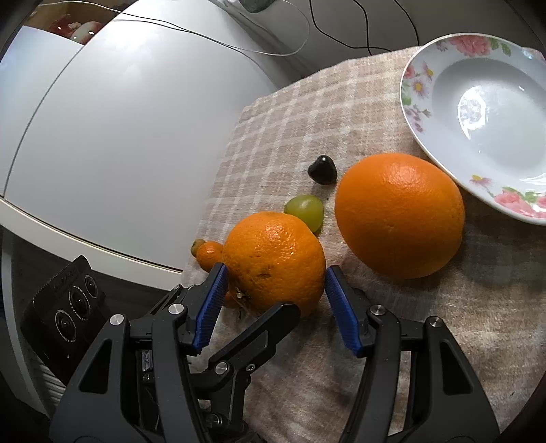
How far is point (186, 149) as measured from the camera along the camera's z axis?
35.2 centimetres

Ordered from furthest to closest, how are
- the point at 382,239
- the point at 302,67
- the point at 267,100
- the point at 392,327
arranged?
1. the point at 302,67
2. the point at 267,100
3. the point at 382,239
4. the point at 392,327

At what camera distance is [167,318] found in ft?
0.219

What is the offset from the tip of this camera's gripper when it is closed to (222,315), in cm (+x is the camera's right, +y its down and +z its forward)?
(-6.1, 7.9, 8.8)

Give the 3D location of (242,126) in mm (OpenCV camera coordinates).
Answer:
(-59, -164, 362)

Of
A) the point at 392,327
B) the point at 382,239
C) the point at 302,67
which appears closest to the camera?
the point at 392,327

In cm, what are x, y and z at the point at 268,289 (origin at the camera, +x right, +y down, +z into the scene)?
(-0.3, 3.8, 10.3)

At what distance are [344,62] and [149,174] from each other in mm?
354

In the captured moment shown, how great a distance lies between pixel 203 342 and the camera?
67mm

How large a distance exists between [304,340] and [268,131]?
26.5 cm

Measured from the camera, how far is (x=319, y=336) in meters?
0.133

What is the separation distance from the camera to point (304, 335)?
142mm

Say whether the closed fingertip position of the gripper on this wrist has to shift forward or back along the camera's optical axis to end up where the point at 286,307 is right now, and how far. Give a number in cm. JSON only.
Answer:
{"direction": "back", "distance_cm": 3.5}

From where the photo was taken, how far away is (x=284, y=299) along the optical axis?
0.102 m

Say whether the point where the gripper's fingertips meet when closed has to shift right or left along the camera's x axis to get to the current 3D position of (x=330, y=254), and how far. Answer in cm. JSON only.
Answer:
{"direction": "right", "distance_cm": 4.2}

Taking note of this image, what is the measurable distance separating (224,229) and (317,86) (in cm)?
23.6

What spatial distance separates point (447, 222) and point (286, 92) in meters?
0.307

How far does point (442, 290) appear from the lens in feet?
0.291

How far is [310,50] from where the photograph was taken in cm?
43.6

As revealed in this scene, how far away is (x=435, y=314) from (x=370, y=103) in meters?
0.193

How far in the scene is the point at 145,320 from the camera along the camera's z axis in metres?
0.069

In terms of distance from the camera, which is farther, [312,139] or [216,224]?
[216,224]

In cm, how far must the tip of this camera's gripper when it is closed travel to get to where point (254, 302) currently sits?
2.7

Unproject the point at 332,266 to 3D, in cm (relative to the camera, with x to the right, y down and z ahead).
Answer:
(3.3, 2.9, 11.4)

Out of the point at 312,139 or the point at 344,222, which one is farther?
the point at 312,139

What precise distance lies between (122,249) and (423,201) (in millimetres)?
388

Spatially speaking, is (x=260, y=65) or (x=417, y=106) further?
(x=260, y=65)
